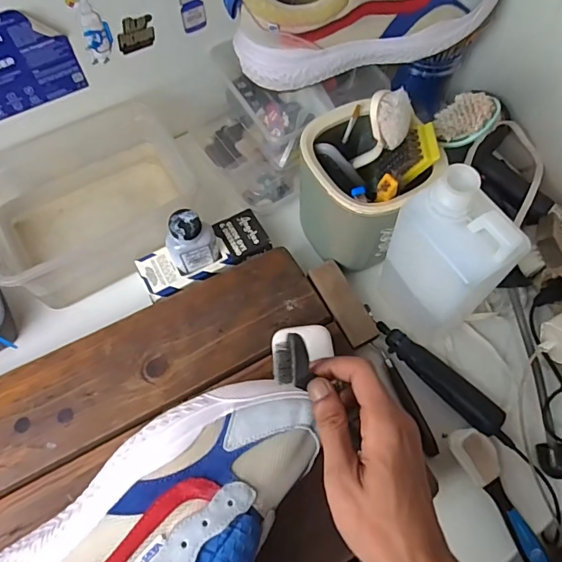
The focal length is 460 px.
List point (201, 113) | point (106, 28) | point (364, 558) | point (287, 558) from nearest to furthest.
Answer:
1. point (364, 558)
2. point (287, 558)
3. point (106, 28)
4. point (201, 113)

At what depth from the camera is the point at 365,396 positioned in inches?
12.52

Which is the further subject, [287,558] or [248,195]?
[248,195]

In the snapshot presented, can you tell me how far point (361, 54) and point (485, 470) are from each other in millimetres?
430

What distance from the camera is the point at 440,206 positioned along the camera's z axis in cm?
35.0

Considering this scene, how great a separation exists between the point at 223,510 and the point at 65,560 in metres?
0.101

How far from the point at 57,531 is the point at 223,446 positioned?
11.8 cm

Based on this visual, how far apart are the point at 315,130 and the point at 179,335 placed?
0.237 meters

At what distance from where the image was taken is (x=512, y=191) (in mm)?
539

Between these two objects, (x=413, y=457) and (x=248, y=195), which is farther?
(x=248, y=195)

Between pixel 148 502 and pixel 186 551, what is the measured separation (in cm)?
4.0

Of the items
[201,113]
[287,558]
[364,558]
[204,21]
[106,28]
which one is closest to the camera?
[364,558]

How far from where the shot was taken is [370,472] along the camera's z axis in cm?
29.3

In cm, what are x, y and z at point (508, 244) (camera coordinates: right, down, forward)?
(16.1, -2.6, 32.0)

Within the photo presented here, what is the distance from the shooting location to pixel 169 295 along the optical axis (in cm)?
48.2

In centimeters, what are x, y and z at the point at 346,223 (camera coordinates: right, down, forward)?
(6.7, -5.9, 46.8)

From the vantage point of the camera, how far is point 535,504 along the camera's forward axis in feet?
1.421

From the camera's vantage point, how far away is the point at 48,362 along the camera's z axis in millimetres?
457

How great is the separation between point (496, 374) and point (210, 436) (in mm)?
318

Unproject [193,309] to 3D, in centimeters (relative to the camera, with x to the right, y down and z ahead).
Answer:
(-8.8, 2.9, 47.4)

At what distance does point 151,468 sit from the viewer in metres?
0.320

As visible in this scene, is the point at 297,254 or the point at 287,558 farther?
the point at 297,254

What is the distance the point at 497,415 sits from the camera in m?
0.450
